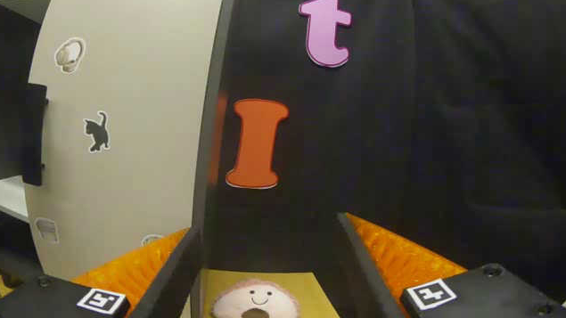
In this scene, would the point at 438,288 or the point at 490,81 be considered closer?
the point at 438,288

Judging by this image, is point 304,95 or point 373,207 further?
point 373,207

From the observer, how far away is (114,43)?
0.998 ft

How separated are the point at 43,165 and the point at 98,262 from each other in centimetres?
18.4

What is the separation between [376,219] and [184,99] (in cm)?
93.3

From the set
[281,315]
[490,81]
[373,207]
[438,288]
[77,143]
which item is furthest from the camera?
[373,207]

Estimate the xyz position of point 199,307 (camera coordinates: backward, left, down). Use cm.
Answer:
(-45.1, 14.4, 32.5)

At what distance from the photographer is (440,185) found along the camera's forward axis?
0.954 meters

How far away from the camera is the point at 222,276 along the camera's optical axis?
895 millimetres

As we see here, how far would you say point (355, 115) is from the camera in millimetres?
983

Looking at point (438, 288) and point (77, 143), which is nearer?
point (438, 288)

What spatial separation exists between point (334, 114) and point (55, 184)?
2.808ft

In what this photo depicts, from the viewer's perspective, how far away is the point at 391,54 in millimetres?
982

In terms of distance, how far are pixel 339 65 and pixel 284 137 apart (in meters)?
0.350

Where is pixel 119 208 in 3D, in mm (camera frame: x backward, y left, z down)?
(-345, 221, 89)

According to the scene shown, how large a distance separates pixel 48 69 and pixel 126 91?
133 mm

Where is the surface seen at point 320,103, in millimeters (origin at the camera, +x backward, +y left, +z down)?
(-950, -130, -211)

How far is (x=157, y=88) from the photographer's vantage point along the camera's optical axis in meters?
0.338

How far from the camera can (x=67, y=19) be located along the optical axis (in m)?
0.274

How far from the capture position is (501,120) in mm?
744

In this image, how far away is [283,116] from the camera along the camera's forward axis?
0.928 metres

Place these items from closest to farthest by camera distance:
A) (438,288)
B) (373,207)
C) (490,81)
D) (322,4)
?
(438,288) → (490,81) → (322,4) → (373,207)

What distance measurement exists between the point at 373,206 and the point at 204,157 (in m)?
0.832
